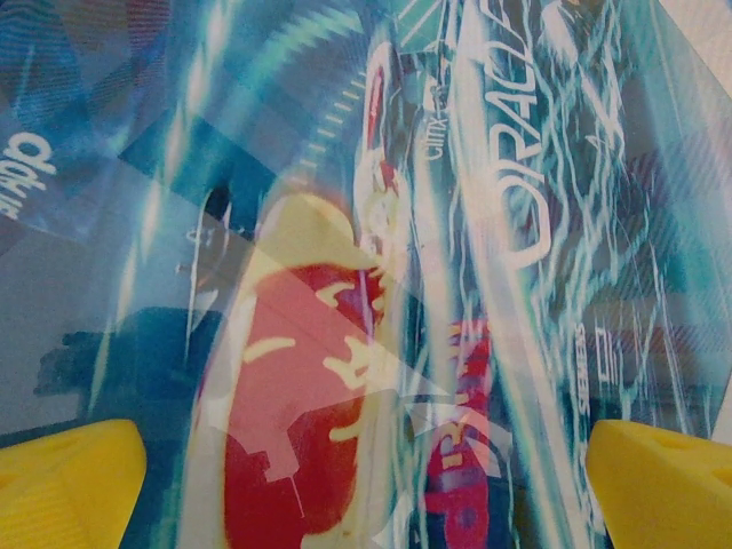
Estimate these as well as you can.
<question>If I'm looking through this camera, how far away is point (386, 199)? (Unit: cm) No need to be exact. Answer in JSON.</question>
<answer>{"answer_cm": 13}</answer>
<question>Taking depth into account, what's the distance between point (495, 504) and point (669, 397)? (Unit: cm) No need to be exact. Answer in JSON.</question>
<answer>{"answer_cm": 9}</answer>
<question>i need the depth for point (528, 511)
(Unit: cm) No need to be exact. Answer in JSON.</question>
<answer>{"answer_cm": 13}</answer>
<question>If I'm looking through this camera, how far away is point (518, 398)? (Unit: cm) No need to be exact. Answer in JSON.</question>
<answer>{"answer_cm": 13}</answer>
